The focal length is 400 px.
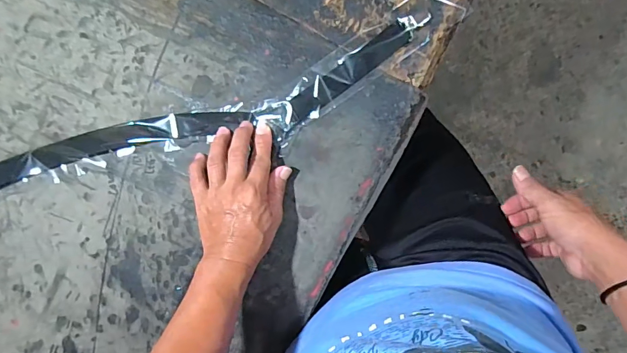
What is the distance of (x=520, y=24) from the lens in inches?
46.07

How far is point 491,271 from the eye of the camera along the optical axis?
0.429 m

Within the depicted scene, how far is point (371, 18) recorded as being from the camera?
449 millimetres

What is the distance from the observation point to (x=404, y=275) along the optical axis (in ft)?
1.392

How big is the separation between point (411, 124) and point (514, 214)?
17.9 cm

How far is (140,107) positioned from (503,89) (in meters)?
1.054

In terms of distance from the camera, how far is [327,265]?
0.467 meters

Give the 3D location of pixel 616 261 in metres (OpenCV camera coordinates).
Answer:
(0.280, 0.079, 0.378)

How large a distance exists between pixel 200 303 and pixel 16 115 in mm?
329

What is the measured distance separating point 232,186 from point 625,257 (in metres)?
0.375

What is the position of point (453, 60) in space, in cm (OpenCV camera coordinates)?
(39.9, -32.9, 119.1)

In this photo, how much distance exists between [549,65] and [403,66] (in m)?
0.950

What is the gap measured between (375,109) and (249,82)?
5.70 inches

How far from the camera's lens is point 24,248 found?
0.483 meters

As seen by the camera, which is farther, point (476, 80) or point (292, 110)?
point (476, 80)

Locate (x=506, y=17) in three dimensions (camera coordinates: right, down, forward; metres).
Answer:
(0.533, -0.436, 1.165)

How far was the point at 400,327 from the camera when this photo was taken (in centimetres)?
28.3

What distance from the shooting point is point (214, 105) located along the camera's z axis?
1.516ft

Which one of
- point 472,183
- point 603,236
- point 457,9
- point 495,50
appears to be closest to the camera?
point 603,236

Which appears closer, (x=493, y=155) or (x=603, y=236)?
(x=603, y=236)

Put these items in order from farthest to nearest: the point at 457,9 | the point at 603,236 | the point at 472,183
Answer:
the point at 472,183
the point at 457,9
the point at 603,236

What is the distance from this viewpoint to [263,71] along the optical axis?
459 mm
